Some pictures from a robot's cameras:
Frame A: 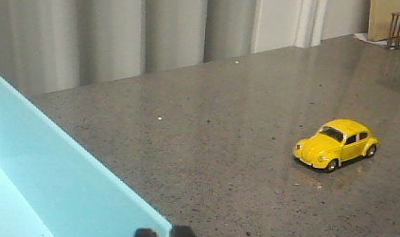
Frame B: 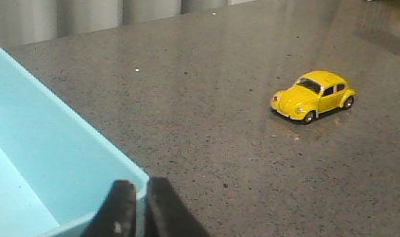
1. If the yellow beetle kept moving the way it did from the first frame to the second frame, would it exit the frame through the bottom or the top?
The top.
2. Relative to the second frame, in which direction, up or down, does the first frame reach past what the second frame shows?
Up.
